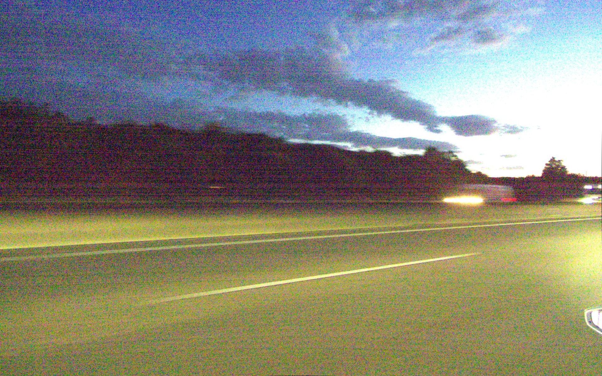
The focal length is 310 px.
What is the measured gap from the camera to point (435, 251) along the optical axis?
24.6ft

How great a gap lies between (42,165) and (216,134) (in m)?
16.9

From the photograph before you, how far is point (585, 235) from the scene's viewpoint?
36.1ft

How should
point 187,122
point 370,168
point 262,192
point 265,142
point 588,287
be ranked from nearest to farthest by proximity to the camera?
point 588,287 < point 262,192 < point 265,142 < point 187,122 < point 370,168

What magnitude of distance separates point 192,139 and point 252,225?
31.4 m

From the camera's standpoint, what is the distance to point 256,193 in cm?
3472

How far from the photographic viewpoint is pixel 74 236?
24.2 ft

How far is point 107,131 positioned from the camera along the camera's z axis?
101 ft

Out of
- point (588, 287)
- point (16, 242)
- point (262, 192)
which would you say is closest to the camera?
point (588, 287)

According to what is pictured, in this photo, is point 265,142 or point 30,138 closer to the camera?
point 30,138

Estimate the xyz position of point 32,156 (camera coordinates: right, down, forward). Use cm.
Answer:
(-2321, -275, 2644)

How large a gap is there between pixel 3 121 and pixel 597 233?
142 feet

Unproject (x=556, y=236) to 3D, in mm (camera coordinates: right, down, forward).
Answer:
(8792, 1541, 10718)

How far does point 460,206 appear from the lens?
1541cm

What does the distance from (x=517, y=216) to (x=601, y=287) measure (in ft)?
49.5

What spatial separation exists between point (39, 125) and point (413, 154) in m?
57.7

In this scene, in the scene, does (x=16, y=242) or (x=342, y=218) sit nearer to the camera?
(x=16, y=242)

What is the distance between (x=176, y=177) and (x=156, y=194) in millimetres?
2901

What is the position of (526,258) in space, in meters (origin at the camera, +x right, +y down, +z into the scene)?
(5.04, 1.49, 6.96)

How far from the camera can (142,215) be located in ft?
27.0

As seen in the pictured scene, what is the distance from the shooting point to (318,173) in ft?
133

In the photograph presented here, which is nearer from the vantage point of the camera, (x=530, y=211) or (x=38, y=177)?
(x=530, y=211)

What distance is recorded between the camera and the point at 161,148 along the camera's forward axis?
31.2m
